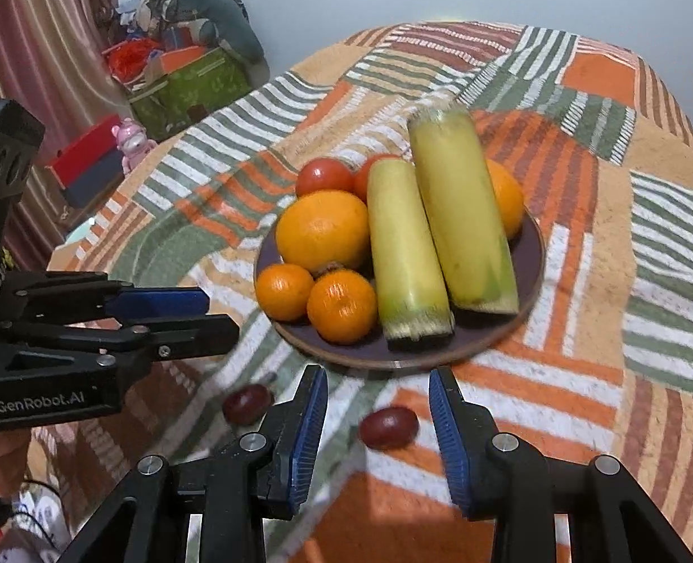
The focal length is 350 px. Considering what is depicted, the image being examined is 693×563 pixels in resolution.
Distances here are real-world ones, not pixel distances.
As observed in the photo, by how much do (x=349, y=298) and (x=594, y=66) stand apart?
0.548 metres

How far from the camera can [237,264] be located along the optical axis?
253 millimetres

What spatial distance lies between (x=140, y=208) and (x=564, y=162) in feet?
1.500

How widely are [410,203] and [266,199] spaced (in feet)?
0.596

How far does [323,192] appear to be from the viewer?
219mm

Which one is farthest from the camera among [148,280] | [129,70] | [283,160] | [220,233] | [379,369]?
[129,70]

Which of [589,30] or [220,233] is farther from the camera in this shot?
[589,30]

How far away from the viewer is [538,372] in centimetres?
15.1

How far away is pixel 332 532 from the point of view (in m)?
0.118

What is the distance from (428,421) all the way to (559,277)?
12.0cm

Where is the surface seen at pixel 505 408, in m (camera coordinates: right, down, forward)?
(0.074, 0.060, 0.144)

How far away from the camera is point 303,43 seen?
4.123 feet

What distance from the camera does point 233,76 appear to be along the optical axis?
4.440 feet

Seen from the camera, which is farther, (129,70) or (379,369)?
(129,70)

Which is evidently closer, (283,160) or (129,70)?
(283,160)

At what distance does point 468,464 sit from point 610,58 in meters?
0.656

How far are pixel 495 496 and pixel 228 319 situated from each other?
12.4 cm

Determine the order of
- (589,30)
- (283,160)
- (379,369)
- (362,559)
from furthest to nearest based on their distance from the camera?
(589,30) → (283,160) → (379,369) → (362,559)

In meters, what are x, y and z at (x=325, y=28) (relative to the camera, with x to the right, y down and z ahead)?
(-0.111, -1.053, 1.170)

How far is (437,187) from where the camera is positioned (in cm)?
16.3

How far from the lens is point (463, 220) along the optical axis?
6.18 inches

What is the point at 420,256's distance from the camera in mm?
170

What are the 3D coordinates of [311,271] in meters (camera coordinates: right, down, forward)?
(-0.020, -0.006, 0.201)
